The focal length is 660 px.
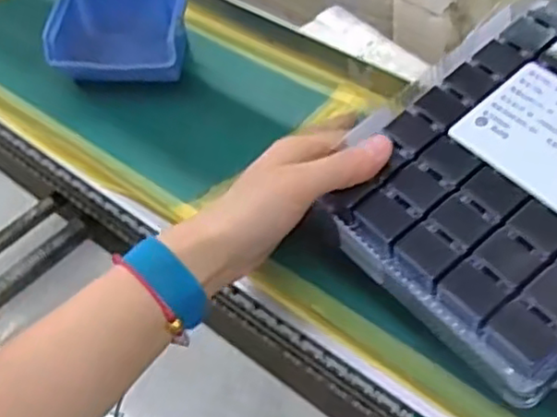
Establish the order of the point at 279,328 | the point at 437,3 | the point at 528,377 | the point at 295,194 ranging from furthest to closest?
the point at 437,3
the point at 279,328
the point at 295,194
the point at 528,377

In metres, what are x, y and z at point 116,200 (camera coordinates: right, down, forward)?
(-0.115, -0.004, 0.485)

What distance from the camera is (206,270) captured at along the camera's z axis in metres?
0.349

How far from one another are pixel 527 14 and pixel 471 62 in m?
0.050

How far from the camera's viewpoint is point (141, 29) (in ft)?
2.005

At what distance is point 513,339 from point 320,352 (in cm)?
12.5

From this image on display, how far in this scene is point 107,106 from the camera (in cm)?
57.2

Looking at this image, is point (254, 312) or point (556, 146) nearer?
point (556, 146)

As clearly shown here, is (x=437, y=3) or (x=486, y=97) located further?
(x=437, y=3)

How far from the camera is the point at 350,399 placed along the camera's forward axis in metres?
0.399

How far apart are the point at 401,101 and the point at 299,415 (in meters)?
0.230

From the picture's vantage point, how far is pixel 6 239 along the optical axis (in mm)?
584

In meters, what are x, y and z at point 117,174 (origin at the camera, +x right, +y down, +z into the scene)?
(-0.112, -0.022, 0.478)

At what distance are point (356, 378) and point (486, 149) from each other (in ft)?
0.493

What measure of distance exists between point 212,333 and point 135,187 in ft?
0.445

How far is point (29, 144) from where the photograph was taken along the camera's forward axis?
54.5cm

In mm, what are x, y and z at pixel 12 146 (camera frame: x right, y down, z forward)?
(-219, -50, 571)

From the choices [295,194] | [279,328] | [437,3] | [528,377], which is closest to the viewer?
[528,377]

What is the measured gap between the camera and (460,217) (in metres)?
0.344

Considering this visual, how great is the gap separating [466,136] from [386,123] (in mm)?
48

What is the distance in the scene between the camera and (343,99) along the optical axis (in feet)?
1.728

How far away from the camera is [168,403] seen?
490 mm
